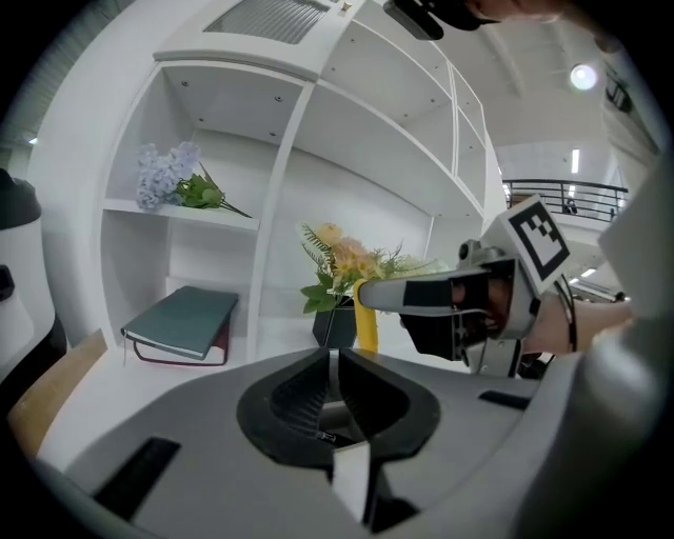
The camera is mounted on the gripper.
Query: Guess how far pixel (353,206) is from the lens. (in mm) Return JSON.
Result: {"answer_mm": 512}
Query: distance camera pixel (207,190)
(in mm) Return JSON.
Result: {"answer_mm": 182}
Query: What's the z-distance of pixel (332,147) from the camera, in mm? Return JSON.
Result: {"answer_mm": 362}
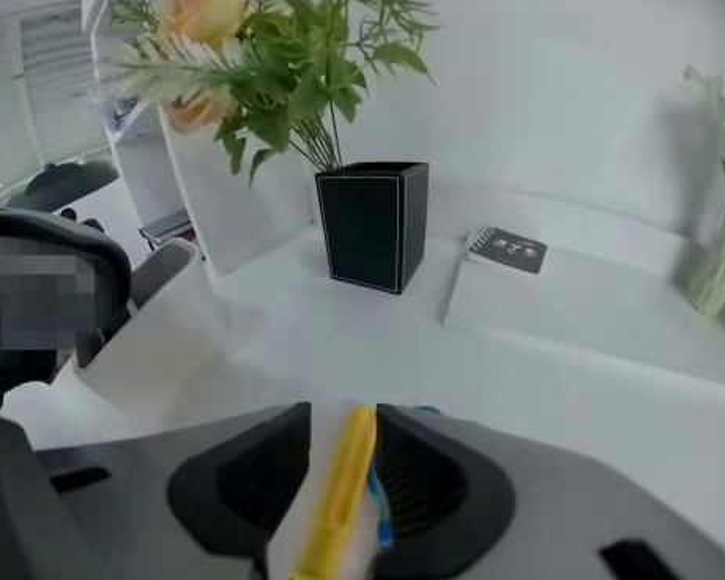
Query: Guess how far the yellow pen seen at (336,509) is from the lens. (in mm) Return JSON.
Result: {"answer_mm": 91}
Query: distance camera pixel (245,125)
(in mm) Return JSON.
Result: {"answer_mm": 116}
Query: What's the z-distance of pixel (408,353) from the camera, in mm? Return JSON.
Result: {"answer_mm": 181}
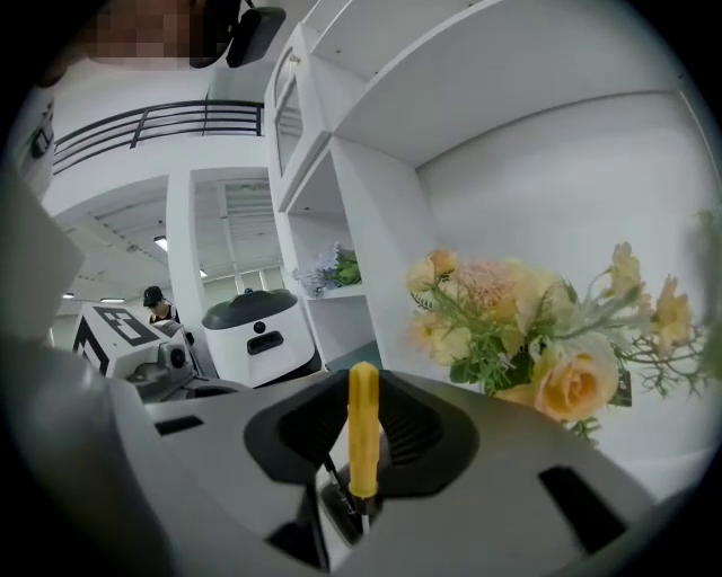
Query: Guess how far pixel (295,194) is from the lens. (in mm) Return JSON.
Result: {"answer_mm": 361}
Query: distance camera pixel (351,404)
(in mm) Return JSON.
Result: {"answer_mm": 101}
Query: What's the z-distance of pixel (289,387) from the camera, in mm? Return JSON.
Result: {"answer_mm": 76}
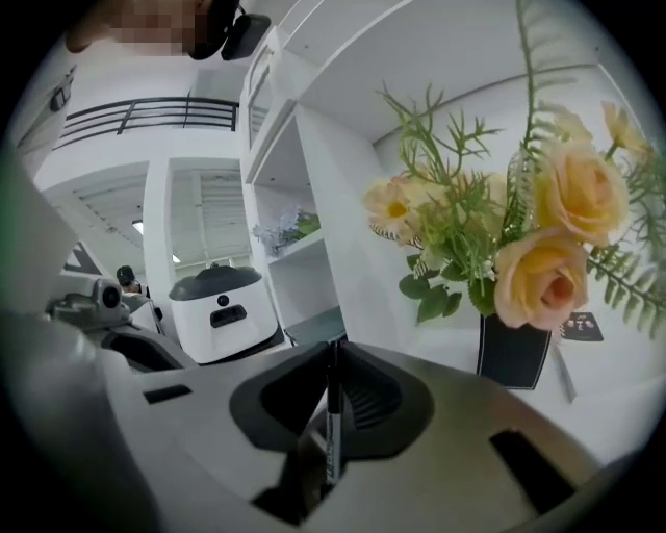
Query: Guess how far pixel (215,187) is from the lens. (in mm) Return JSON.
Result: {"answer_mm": 1950}
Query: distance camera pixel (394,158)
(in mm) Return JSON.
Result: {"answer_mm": 343}
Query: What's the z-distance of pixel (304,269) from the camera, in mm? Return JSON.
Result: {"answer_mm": 476}
